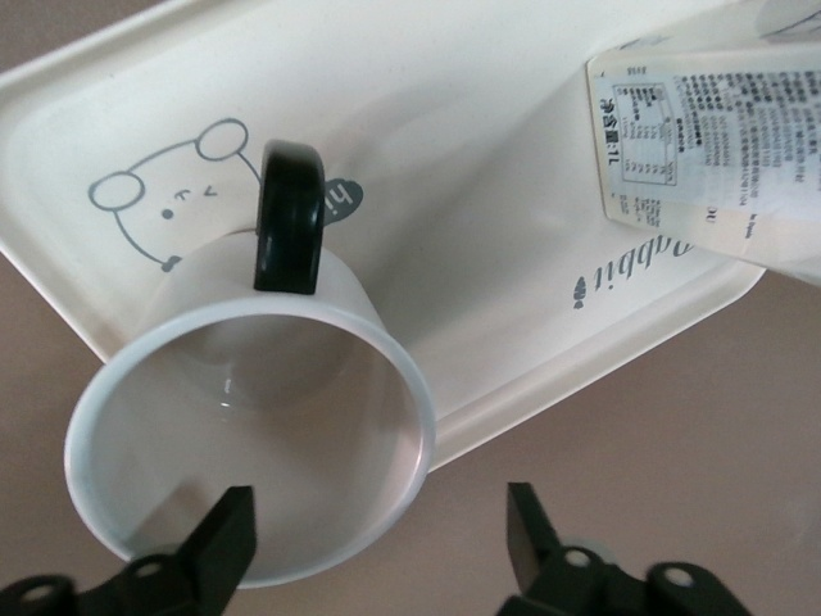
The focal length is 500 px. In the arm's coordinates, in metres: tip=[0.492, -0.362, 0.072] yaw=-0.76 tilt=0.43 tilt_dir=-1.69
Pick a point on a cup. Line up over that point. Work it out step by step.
Cup: at (263, 377)
Where the gripper would land: (383, 501)
Offset right in the image ≈ -0.036 m
Offset up in the image ≈ 0.012 m
Image right, in the arm's axes = (cos(yaw), sin(yaw)) = (cos(-0.76), sin(-0.76)) = (0.725, -0.689)
Image up, in the arm's axes = (-sin(yaw), cos(yaw)) = (0.689, 0.725)
Move = offset right * image right + offset up * image up = -0.036 * (0.725, -0.689) + 0.012 * (0.689, 0.725) = (-0.018, 0.034) m
New position = tip + move = (0.492, -0.362) + (-0.018, 0.034) = (0.474, -0.328) m
Distance to move = sqrt((-0.018)^2 + 0.034^2) = 0.038 m
Lined up already (within 0.02 m)? 0.038 >= 0.02, so no
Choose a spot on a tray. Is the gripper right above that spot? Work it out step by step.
Tray: at (445, 118)
Where the gripper would land: (383, 501)
Offset right in the image ≈ 0.047 m
Offset up in the image ≈ 0.113 m
Image right, in the arm's axes = (cos(yaw), sin(yaw)) = (cos(-0.76), sin(-0.76)) = (0.725, -0.689)
Image up, in the arm's axes = (-sin(yaw), cos(yaw)) = (0.689, 0.725)
Move = offset right * image right + offset up * image up = 0.047 * (0.725, -0.689) + 0.113 * (0.689, 0.725) = (0.112, 0.050) m
New position = tip + move = (0.492, -0.362) + (0.112, 0.050) = (0.604, -0.312) m
Distance to move = sqrt(0.112^2 + 0.050^2) = 0.123 m
Lined up (within 0.02 m)? 0.123 >= 0.02, so no
